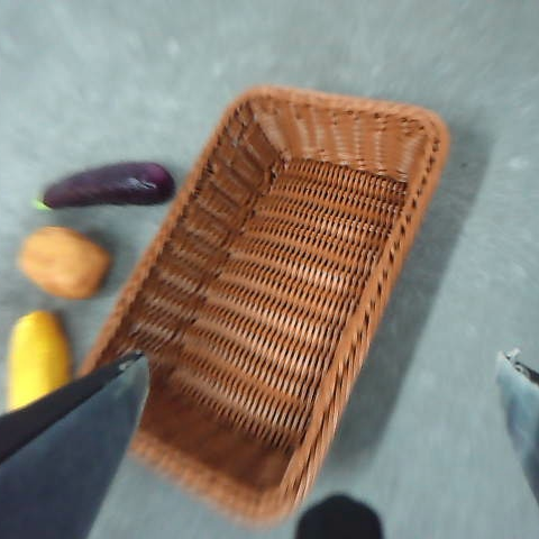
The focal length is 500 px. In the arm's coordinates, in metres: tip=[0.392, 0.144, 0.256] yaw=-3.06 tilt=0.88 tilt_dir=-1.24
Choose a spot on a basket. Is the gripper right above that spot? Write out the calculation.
Basket: pixel (279, 292)
Spot straight below the gripper: (430, 463)
Gap right in the image ≈ -0.106 m
Gap up in the image ≈ 0.125 m
Image right, in the arm's axes = (cos(yaw), sin(yaw)) = (cos(-3.06), sin(-3.06)) = (-0.997, -0.082)
Image up, in the arm's axes = (-sin(yaw), cos(yaw)) = (0.082, -0.997)
Move = gap right × image right + gap up × image up = -0.106 × (-0.997, -0.082) + 0.125 × (0.082, -0.997) = (0.116, -0.116) m
Goal = tip + move = (0.392, 0.144) + (0.116, -0.116) = (0.508, 0.028) m
Length of the move = √(0.116² + (-0.116)²) = 0.164 m
Lined up (within 0.02 m)? 0.164 ≥ 0.02, so no
